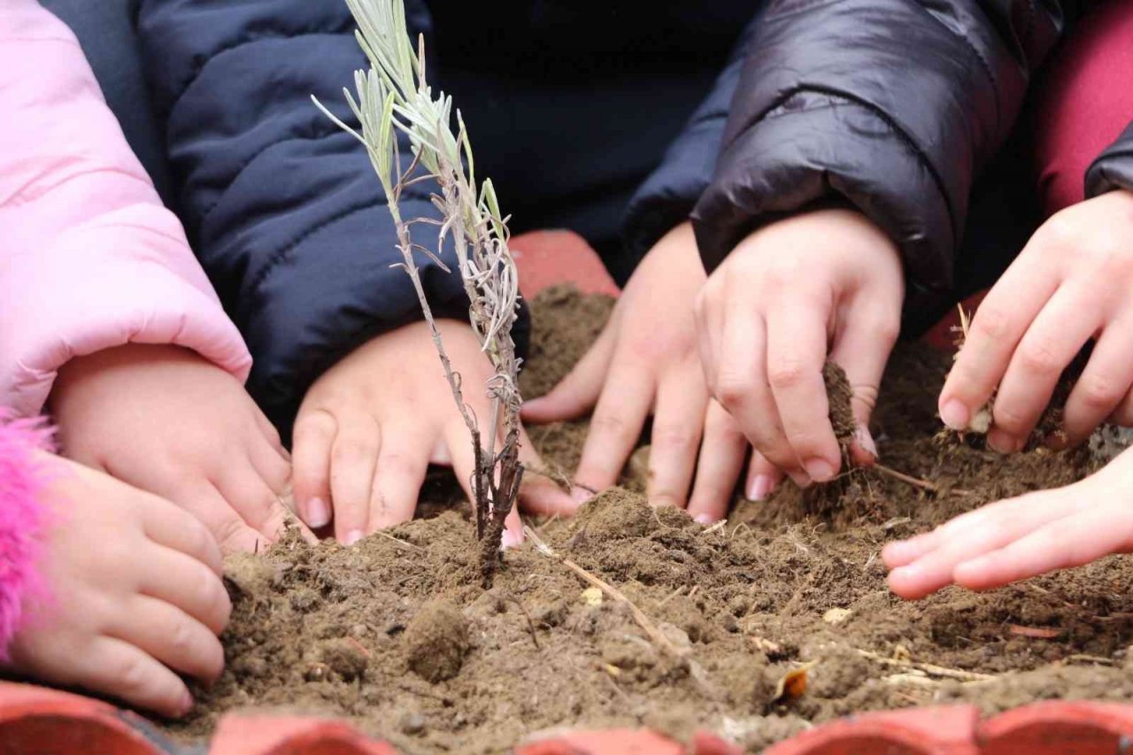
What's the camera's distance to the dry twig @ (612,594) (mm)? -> 666
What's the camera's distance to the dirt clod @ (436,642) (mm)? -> 633
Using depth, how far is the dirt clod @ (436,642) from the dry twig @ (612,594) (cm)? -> 7.6
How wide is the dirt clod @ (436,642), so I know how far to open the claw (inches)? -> 1.2
